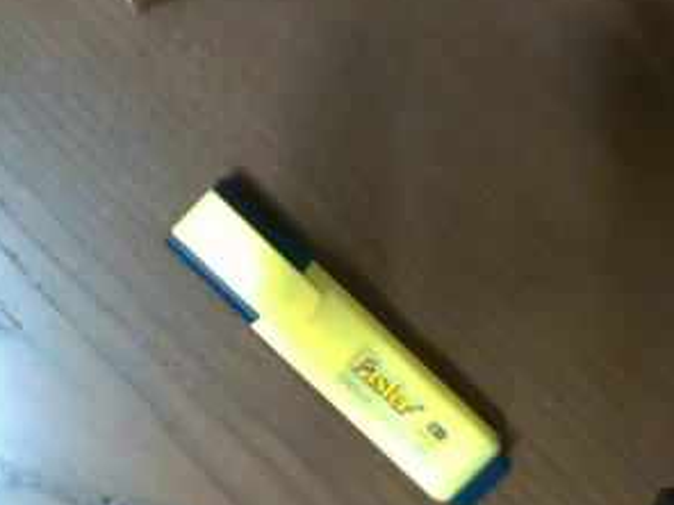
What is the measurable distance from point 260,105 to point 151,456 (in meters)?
0.105

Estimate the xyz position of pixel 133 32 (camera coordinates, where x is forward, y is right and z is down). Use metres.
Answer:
(0.198, -0.055, -0.059)

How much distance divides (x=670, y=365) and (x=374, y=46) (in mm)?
130

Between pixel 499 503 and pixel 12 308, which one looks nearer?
pixel 12 308

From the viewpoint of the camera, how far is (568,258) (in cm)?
22.2

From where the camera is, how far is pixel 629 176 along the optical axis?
0.223 meters

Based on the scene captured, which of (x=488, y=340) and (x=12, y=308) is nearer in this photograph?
(x=12, y=308)

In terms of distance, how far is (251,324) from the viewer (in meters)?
0.198

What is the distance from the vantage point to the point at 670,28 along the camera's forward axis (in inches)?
8.70

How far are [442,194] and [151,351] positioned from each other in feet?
0.309

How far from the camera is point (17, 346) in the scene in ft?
0.656

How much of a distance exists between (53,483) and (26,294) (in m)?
0.055

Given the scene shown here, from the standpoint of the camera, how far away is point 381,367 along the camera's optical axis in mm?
203

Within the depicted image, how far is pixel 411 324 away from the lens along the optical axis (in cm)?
21.7

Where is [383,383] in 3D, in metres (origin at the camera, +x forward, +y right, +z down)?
(0.203, 0.012, 0.036)

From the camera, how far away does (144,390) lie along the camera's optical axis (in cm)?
20.6

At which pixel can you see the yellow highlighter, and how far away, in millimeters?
(333, 376), 201 millimeters
